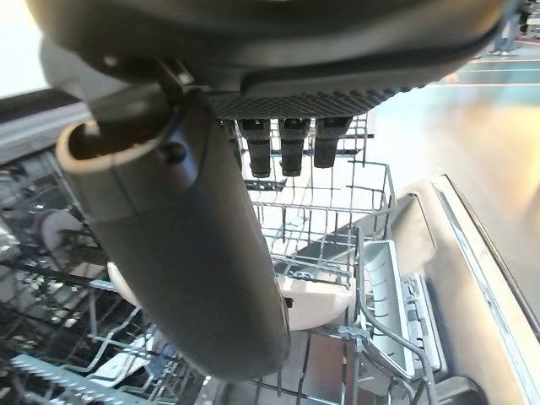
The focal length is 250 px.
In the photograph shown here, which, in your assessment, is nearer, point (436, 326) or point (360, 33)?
point (360, 33)

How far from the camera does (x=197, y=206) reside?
5.6cm

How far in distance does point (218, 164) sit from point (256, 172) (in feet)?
0.34

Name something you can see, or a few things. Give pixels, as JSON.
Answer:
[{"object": "wire dishwasher rack", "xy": [355, 278]}]

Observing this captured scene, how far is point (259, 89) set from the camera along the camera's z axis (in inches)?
2.52

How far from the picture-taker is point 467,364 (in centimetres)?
24.2

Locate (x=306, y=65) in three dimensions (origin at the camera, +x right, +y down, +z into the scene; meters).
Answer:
(0.008, -0.032, 0.057)

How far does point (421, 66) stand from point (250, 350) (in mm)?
93

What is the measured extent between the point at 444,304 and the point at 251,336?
1.024ft

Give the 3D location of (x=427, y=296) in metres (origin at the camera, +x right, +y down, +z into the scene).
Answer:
(0.198, 0.107, 0.320)

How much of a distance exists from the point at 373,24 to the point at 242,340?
0.09m

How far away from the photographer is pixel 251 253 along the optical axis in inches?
2.87

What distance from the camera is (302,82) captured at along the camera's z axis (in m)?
0.06

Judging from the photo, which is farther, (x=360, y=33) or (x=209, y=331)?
(x=209, y=331)

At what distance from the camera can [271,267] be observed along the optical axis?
87mm

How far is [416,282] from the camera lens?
347 millimetres

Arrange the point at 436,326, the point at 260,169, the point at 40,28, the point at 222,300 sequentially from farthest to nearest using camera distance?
the point at 436,326, the point at 260,169, the point at 222,300, the point at 40,28

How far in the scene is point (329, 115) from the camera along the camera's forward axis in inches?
3.46
